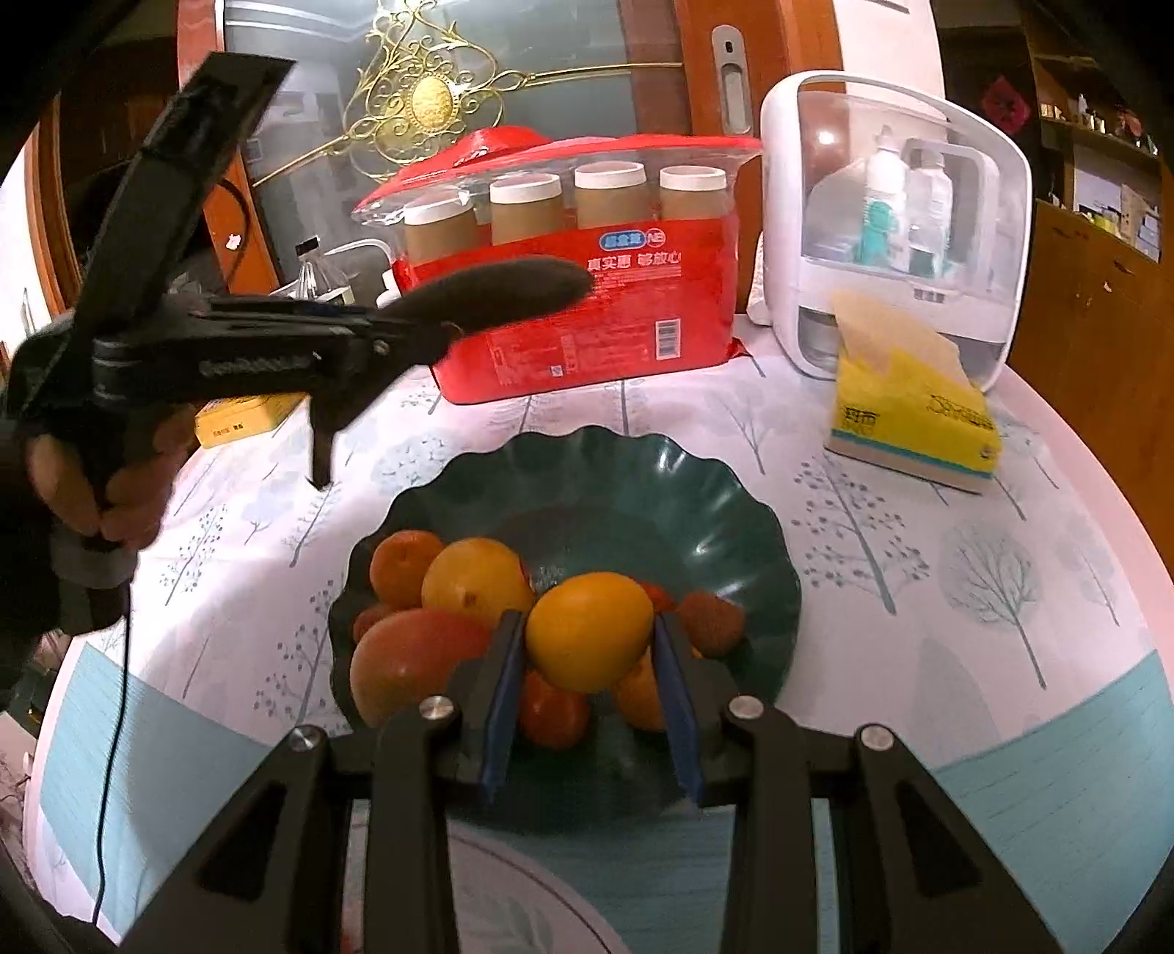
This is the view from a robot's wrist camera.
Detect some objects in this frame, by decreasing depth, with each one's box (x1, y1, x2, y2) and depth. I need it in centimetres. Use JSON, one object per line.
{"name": "red plastic package", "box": [354, 127, 760, 404], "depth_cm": 33.1}
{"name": "white plastic bottle", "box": [859, 125, 910, 272], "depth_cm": 29.8}
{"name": "dark green scalloped bowl", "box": [329, 426, 801, 831], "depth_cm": 27.6}
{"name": "yellow tissue pack", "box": [825, 291, 1002, 492], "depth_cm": 23.8}

